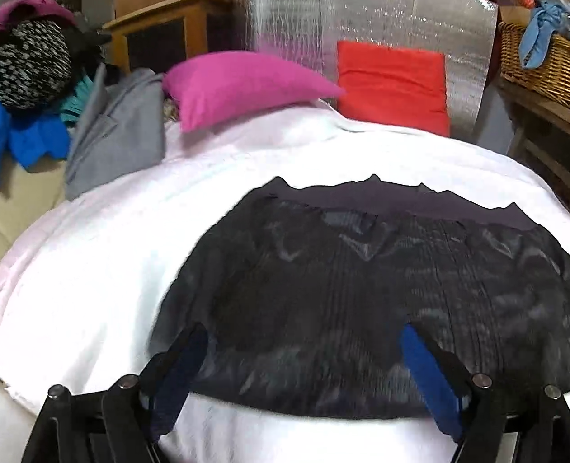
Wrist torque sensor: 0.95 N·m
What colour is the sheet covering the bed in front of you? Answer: The sheet is white.
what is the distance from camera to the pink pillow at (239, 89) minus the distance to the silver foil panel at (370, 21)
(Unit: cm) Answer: Approximately -23.2 centimetres.
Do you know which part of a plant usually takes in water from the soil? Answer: The roots usually take in water from the soil.
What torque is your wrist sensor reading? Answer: My wrist sensor is reading 0.95 N·m.
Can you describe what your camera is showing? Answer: A dark quilted item is spread out on a white-covered bed, with cushions and a wicker basket behind it, other fabric items to the left, and black gripper parts in the foreground.
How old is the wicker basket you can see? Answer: Can't tell from the photo.
